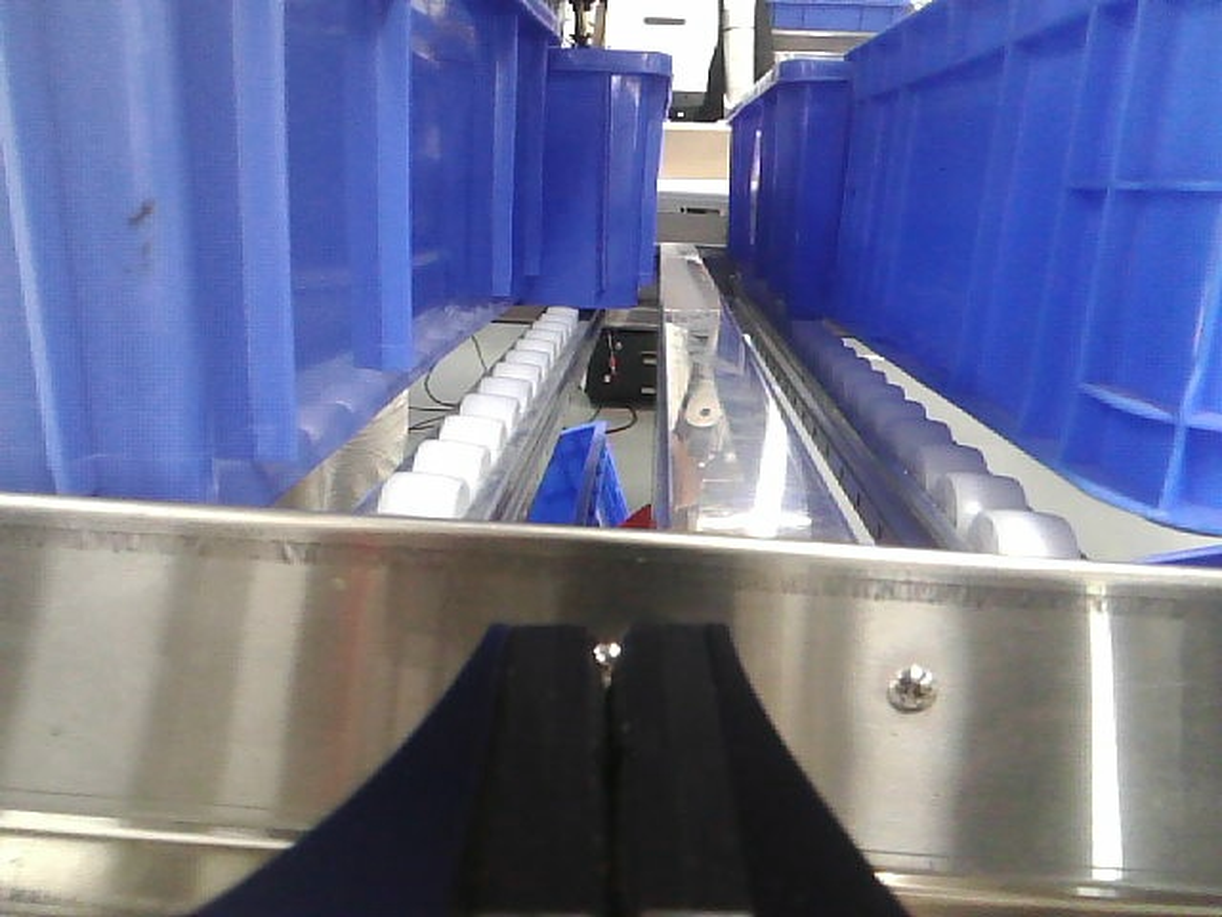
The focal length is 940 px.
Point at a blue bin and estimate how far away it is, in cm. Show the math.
Location: (608, 96)
Edge pixels: (588, 306), (609, 51)
Apparent size = sqrt((609 - 588)**2 + (306 - 51)**2) = 256 px
Actual size ~ 17.4 cm
Depth = focal length * actual size / apparent size = 940 * 17.4 / 256 = 63.9 cm
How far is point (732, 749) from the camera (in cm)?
8.4
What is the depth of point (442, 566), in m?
0.19
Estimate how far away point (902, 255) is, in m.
0.46
